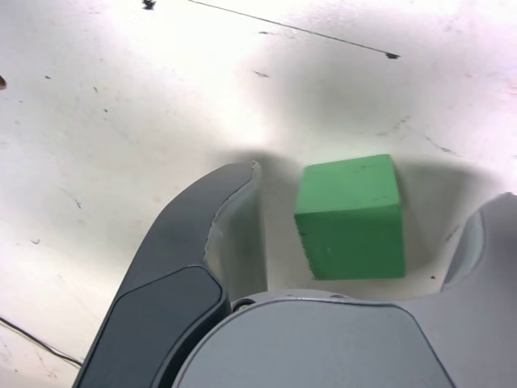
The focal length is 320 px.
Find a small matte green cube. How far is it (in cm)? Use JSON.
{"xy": [349, 212], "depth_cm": 12.0}
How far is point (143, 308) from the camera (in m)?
0.068
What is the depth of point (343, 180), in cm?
13.6
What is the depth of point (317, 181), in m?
0.140
